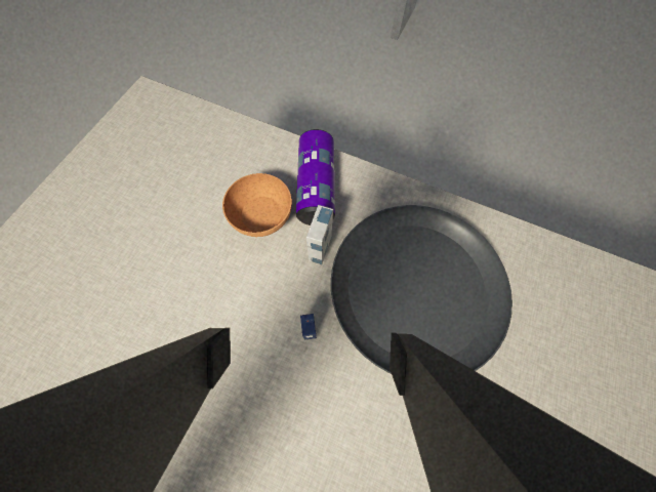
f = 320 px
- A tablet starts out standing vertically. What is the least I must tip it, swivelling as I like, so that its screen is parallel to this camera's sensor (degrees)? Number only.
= 68
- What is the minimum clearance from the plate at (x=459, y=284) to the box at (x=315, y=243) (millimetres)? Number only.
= 15
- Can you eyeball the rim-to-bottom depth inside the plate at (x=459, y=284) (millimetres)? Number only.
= 18
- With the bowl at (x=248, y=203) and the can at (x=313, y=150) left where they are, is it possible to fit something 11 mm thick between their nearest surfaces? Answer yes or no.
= No.
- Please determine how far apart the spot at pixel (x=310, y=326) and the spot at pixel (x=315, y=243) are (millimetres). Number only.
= 94
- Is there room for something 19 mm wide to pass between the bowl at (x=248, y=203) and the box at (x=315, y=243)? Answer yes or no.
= Yes.
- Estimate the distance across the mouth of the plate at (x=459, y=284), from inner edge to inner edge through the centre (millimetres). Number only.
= 227
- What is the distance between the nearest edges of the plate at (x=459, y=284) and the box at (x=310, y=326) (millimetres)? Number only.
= 27
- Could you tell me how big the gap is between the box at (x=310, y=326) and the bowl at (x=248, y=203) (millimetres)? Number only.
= 117
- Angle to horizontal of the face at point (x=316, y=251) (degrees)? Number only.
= 90
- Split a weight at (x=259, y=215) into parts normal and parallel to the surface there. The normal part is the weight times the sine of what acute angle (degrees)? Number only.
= 90
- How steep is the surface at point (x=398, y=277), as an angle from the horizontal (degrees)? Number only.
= 0
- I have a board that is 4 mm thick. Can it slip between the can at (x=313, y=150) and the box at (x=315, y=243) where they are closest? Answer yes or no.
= Yes.
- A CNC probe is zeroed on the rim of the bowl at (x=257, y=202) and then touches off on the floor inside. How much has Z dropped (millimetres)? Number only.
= 34
